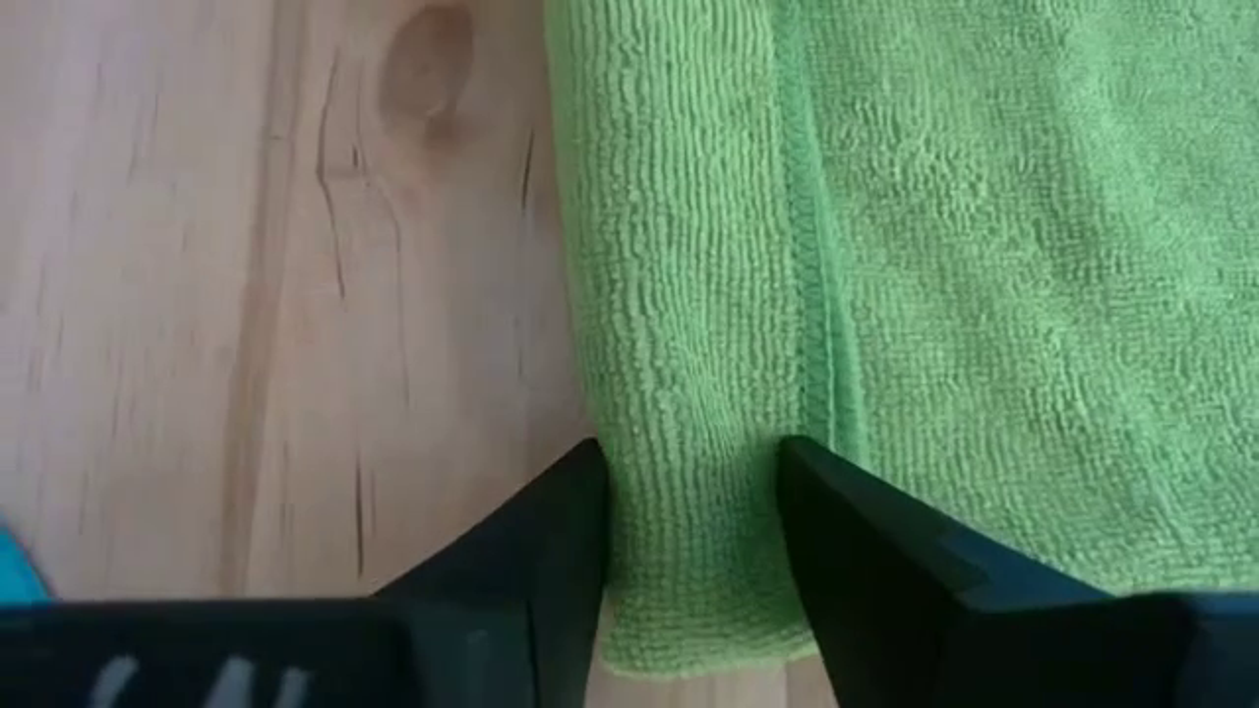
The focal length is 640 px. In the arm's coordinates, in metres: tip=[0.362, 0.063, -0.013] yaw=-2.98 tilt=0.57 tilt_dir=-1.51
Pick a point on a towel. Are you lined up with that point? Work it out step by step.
Towel: at (911, 195)
Spot straight below the gripper: (693, 464)
Error right in the picture ≈ 0.040 m
Error up in the picture ≈ 0.049 m
Picture right, in the arm's axes = (cos(yaw), sin(yaw)) = (cos(-2.98), sin(-2.98)) = (-0.987, -0.161)
Picture up, in the arm's axes = (-sin(yaw), cos(yaw)) = (0.161, -0.987)
Move = error right × picture right + error up × picture up = 0.040 × (-0.987, -0.161) + 0.049 × (0.161, -0.987) = (-0.032, -0.055) m
Target = tip + move = (0.362, 0.063) + (-0.032, -0.055) = (0.330, 0.008) m
Length of the move = √((-0.032)² + (-0.055)²) = 0.064 m
Lined up (within 0.02 m)? 0.064 ≥ 0.02, so no
